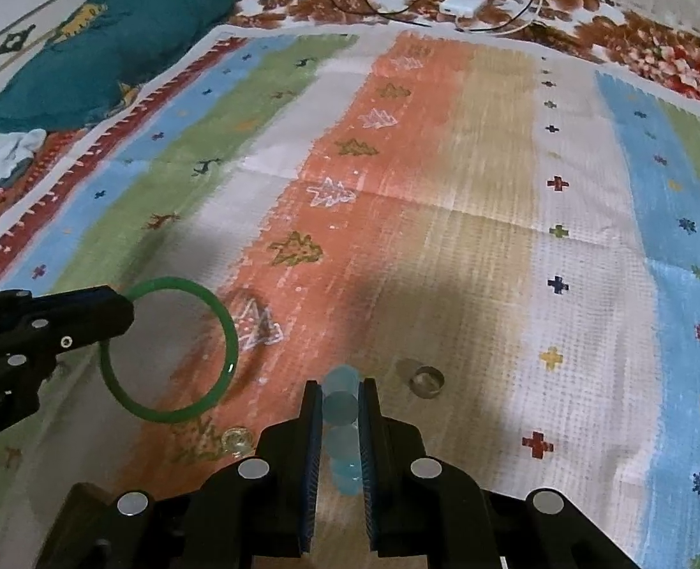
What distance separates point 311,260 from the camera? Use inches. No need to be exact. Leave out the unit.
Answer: 11
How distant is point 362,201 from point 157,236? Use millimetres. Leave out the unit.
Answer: 183
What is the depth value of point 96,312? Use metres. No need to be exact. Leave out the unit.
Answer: 0.14
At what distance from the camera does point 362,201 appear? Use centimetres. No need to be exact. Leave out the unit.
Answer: 32
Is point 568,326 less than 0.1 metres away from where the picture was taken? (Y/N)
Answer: N
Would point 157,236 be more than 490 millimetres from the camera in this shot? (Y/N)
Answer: N
